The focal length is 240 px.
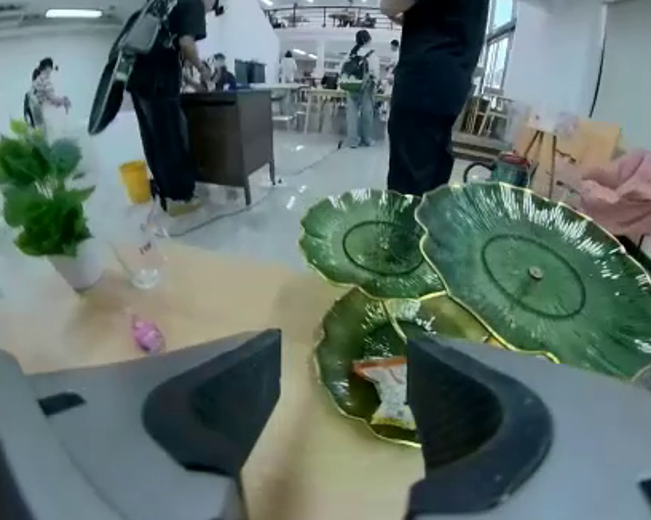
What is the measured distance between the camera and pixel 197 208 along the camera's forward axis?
5.156ft

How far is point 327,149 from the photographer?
2895 mm

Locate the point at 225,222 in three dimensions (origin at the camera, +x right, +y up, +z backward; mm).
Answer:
(-625, 219, -1444)

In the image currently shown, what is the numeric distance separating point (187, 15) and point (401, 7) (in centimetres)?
108.0

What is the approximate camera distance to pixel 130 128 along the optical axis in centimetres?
227.5

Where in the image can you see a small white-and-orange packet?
[388,391]

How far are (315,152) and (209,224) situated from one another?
1.825 meters

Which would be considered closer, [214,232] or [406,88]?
[406,88]

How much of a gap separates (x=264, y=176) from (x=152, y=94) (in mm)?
1159

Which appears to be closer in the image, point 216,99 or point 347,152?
point 216,99

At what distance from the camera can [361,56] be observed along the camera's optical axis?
214.5cm

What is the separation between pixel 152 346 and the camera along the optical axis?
0.321 metres

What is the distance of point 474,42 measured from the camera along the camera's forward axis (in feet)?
1.750

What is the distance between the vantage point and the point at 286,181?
1.983 metres

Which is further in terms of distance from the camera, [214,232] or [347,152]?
[347,152]

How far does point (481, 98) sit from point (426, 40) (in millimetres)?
4239

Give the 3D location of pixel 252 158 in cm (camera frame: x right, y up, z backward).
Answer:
(-50.5, 67.3, -151.1)

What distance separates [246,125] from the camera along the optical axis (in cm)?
131.7
